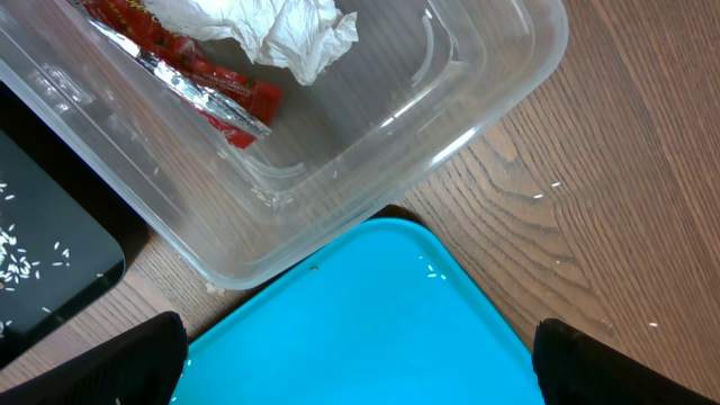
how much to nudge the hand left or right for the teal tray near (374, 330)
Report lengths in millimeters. right: 10 millimeters
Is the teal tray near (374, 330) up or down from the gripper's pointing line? down
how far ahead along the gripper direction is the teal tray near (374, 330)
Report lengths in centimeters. 15.1 centimeters
